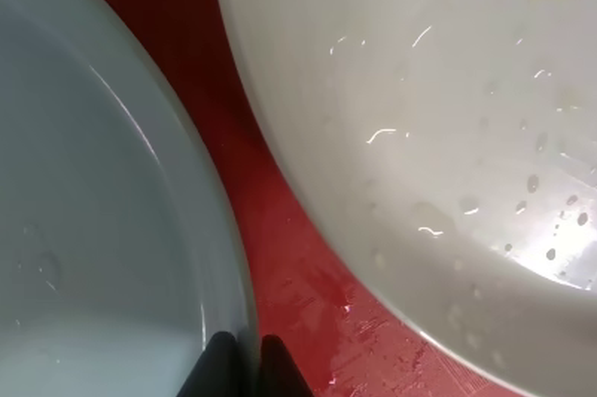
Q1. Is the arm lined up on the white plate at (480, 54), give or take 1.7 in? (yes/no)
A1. no

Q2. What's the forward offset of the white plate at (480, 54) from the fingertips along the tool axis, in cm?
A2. approx. 1.7 cm

